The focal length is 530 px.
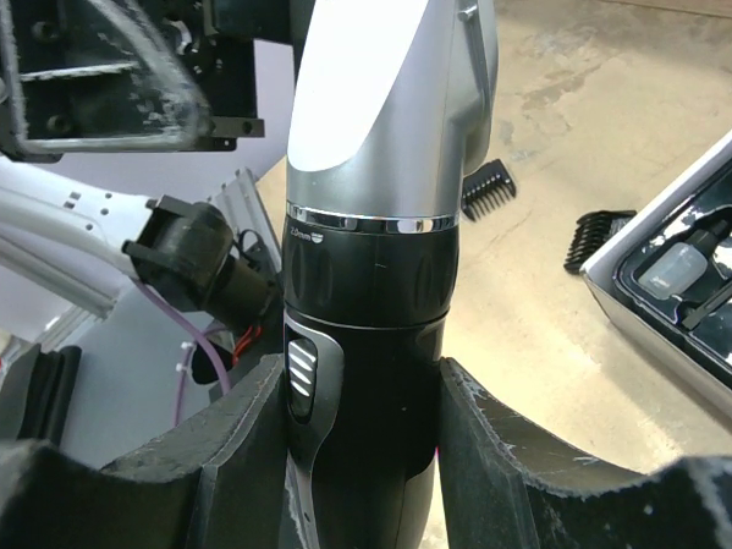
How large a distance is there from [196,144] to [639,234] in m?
0.252

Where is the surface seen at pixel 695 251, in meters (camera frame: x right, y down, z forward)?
(0.175, -0.012, 0.276)

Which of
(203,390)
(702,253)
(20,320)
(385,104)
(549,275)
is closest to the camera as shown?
(385,104)

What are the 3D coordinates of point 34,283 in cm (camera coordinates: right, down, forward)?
(-47.4, 1.2, 75.9)

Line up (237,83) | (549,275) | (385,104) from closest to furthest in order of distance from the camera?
(385,104), (237,83), (549,275)

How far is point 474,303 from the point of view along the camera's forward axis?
0.413 m

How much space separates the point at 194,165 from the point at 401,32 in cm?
72.2

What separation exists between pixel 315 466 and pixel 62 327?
91.4 cm

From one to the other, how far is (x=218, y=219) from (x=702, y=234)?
1.247 ft

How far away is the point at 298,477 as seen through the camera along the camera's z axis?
123 millimetres

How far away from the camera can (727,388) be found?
0.236 m

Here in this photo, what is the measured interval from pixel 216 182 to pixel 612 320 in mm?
617

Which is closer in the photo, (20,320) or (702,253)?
(702,253)

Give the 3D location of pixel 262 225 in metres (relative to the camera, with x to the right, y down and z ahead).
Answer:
(-0.130, -0.061, 0.668)

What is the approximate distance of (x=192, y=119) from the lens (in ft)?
0.471

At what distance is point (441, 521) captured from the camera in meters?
0.341

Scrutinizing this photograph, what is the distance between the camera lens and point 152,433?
0.575 m

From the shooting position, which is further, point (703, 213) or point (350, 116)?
point (703, 213)

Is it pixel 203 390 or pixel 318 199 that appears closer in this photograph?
pixel 318 199

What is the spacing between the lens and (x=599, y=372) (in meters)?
0.326

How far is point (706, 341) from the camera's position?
0.815 feet

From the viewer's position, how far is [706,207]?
28.3 centimetres

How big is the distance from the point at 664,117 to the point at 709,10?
112mm
